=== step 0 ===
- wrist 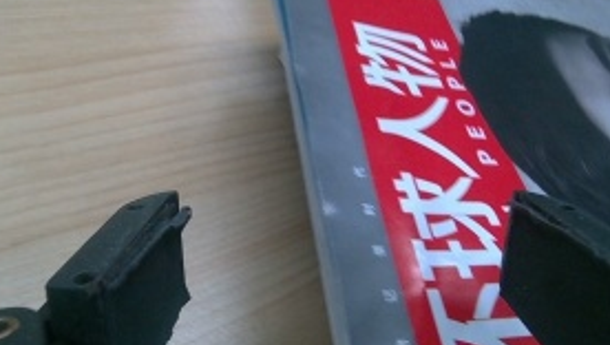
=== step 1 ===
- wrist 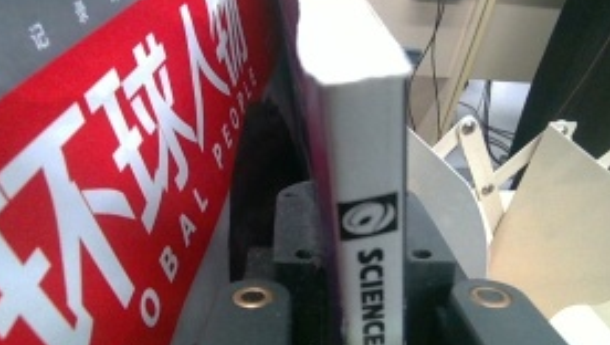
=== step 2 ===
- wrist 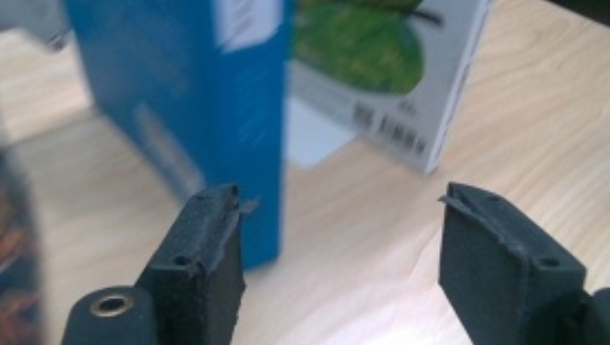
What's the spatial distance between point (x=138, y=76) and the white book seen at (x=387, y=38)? about 13.2 cm
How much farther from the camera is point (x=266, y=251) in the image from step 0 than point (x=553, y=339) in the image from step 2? 9.9 cm
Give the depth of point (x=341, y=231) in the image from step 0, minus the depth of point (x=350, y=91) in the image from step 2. -18.0 cm
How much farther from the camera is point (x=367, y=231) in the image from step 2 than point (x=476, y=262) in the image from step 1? 3.9 cm
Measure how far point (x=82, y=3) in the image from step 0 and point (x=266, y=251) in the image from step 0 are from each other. about 14.5 cm
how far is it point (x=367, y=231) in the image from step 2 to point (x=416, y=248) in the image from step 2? about 2.7 cm
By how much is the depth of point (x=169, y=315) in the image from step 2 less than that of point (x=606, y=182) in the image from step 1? 20.0 cm
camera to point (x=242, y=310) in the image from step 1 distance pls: about 6.9 cm
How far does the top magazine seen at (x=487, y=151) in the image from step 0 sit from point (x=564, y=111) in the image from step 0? about 4.4 cm
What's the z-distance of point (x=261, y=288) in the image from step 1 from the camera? about 7.4 cm
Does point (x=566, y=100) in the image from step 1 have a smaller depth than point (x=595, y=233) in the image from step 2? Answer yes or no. no
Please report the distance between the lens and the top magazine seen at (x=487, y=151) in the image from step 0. about 14.9 cm
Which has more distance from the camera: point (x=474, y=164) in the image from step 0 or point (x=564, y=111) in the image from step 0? point (x=564, y=111) in the image from step 0
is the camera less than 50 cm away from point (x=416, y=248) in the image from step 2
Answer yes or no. yes
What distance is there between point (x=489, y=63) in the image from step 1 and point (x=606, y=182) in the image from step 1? about 155.1 cm
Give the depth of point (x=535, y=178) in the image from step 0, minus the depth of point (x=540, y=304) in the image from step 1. -17.4 cm
